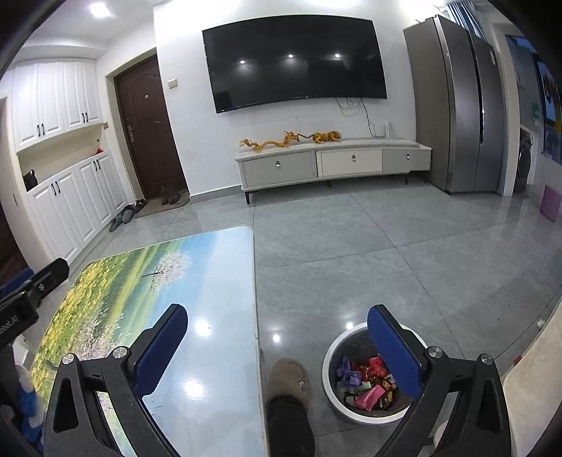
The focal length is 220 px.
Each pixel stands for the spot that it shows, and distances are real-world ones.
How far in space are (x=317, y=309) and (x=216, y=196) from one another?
5.347 ft

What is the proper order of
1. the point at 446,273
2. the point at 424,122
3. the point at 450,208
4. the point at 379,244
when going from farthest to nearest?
1. the point at 424,122
2. the point at 450,208
3. the point at 379,244
4. the point at 446,273

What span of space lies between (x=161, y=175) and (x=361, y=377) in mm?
2959

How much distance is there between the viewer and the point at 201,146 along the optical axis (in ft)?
5.858

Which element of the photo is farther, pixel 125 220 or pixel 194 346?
pixel 125 220

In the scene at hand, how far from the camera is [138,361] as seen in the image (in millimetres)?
62

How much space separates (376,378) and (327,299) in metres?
0.443

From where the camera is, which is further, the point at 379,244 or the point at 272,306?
the point at 379,244

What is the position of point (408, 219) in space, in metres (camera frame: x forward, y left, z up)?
(1.273, -0.894, 0.170)

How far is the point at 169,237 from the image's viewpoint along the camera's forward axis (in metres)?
1.565

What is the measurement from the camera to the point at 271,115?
165.6 cm

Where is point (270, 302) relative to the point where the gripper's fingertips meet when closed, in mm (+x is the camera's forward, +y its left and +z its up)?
(775, 31, -208)

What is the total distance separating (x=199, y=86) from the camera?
1457 mm

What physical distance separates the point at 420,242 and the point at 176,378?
1.297 m

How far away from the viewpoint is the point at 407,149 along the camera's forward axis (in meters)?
1.564

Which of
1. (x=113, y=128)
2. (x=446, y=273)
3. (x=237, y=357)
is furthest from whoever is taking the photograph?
(x=113, y=128)

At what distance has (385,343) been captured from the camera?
0.089 meters

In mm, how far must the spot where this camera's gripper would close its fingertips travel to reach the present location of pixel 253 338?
162

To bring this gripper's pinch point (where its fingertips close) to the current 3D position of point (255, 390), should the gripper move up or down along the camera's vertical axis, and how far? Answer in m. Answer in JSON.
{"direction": "down", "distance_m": 0.126}

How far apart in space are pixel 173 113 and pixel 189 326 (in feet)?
6.712

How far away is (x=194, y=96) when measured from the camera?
150.5 cm

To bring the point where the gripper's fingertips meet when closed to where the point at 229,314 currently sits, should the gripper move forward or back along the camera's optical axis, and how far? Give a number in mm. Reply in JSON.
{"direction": "forward", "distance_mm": 170}

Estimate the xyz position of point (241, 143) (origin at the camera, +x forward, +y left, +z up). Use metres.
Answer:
(1.654, 0.303, 0.847)

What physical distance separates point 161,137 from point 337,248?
247.7 centimetres

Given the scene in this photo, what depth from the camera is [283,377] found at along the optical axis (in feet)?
1.802

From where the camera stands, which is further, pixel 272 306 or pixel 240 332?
pixel 272 306

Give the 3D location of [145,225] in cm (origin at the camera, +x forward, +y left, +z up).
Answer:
(189.8, 133.2, 20.0)
